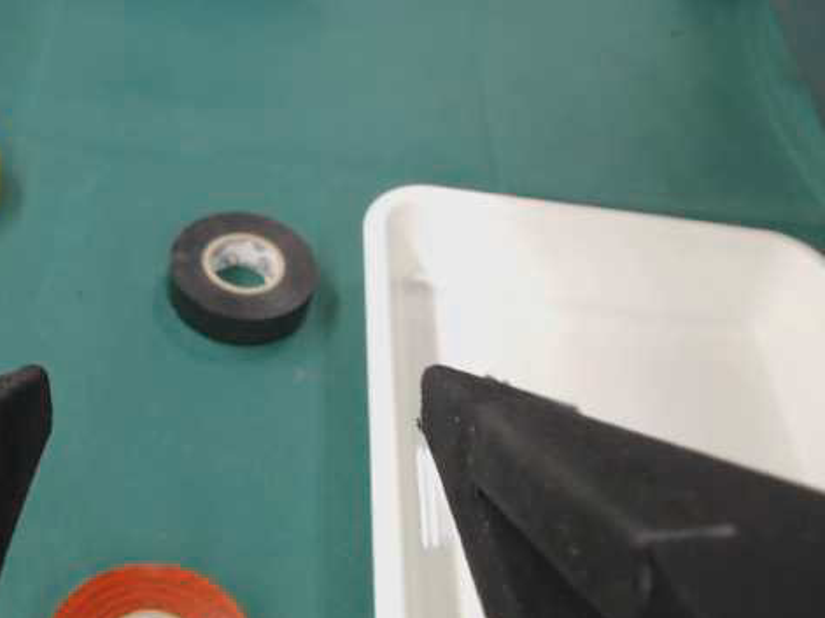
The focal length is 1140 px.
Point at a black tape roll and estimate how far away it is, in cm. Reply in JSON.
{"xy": [232, 314], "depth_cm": 47.2}
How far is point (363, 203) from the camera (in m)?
0.556
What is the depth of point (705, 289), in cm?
53.0
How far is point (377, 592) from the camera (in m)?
0.374
